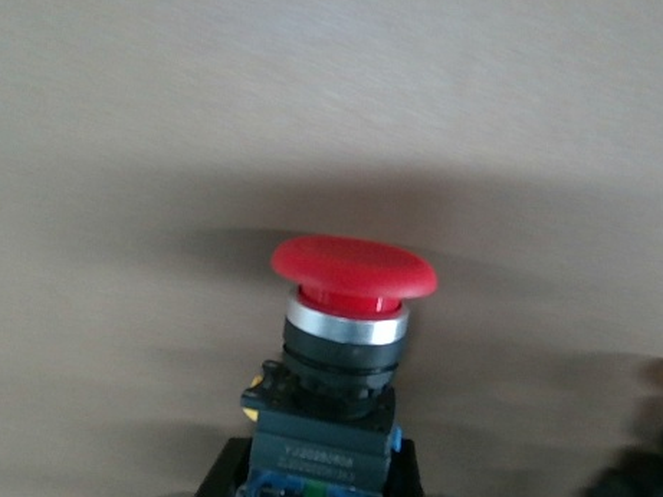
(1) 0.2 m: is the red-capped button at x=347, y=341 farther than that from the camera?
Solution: No.
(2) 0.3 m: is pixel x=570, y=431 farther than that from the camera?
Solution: No.
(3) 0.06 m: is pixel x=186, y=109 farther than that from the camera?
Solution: Yes.
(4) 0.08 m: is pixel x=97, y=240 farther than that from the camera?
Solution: Yes.
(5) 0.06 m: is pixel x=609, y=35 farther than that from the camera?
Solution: Yes.
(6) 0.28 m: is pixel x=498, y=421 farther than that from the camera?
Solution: No.
